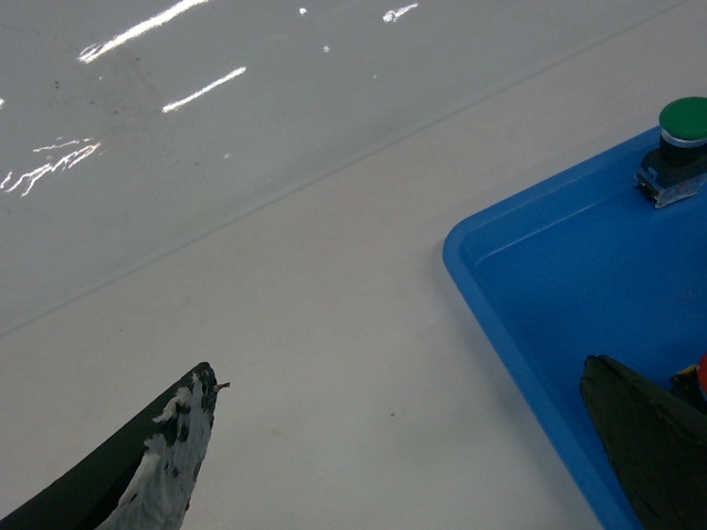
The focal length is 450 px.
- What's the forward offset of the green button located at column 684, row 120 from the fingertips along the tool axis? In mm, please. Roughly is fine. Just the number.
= 222
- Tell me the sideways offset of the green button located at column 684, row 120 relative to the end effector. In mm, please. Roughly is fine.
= right 201
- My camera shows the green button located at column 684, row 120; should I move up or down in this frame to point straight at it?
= up
